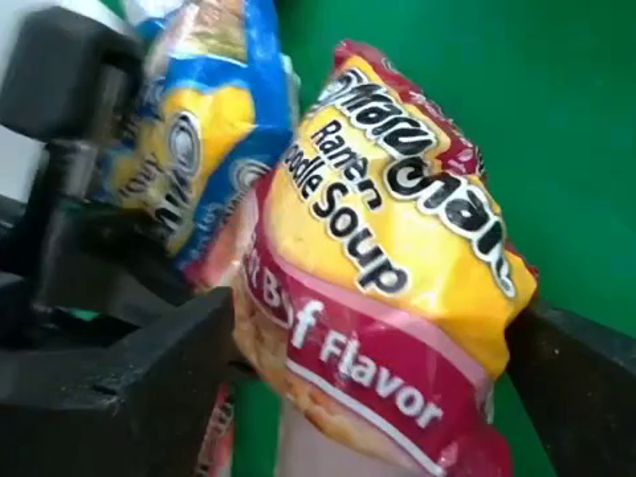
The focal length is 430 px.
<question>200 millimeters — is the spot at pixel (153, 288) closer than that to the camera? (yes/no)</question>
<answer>Yes</answer>
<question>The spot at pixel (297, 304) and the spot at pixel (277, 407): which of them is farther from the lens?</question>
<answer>The spot at pixel (277, 407)</answer>
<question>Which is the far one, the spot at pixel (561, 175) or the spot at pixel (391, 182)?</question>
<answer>The spot at pixel (561, 175)</answer>
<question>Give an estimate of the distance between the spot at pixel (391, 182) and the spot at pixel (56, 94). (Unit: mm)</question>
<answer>109 millimeters</answer>
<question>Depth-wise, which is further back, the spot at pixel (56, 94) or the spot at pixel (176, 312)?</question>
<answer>The spot at pixel (56, 94)</answer>
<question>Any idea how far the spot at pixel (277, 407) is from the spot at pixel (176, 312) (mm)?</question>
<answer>88 millimeters</answer>
